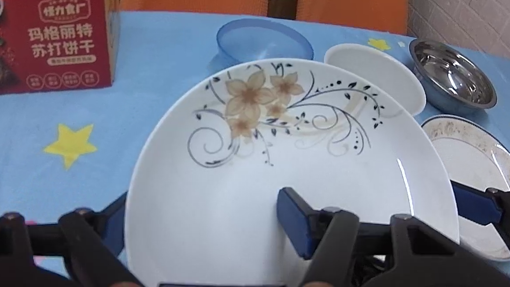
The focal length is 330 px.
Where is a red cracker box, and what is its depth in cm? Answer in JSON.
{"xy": [20, 13], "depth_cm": 23.3}
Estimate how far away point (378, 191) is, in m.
0.16
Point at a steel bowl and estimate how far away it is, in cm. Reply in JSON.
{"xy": [444, 69], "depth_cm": 38.3}
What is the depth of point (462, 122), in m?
0.30
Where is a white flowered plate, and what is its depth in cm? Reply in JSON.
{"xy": [263, 127], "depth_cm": 17.9}
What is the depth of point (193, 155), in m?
0.16
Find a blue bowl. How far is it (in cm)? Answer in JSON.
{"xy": [243, 39], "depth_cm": 36.4}
